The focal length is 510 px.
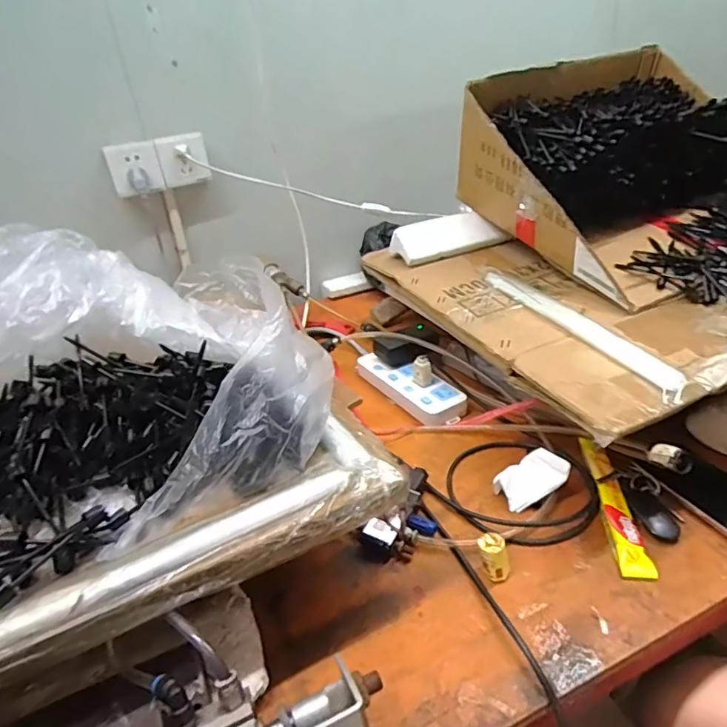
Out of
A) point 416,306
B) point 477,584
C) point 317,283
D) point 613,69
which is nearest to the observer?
point 477,584

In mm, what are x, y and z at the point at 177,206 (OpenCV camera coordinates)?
(-362, -304, 984)

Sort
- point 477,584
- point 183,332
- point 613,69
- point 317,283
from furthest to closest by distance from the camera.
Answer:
point 317,283 > point 613,69 > point 183,332 > point 477,584

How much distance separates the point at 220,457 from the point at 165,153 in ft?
2.453

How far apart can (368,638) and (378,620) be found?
19 millimetres

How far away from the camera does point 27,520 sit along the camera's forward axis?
43.6 centimetres

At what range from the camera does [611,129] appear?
71.3 centimetres

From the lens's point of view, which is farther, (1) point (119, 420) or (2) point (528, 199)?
(2) point (528, 199)

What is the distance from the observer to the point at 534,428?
66.0 cm

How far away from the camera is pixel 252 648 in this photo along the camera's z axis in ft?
1.397

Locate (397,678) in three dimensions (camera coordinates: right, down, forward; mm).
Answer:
(29, 267, 429)

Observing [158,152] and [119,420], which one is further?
[158,152]

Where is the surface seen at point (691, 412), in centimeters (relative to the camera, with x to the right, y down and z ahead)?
(41.1, 6.2, 63.5)

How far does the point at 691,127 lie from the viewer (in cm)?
76.4

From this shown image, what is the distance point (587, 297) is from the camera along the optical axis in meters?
0.704

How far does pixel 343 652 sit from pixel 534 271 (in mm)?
600

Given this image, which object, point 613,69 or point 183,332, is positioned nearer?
point 183,332

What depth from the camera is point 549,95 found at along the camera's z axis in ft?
2.854

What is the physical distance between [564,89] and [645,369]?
0.577 m

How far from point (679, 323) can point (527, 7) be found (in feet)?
3.484

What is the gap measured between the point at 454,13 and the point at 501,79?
1.772ft

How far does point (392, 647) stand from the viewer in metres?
0.451

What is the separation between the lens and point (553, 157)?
0.718 meters
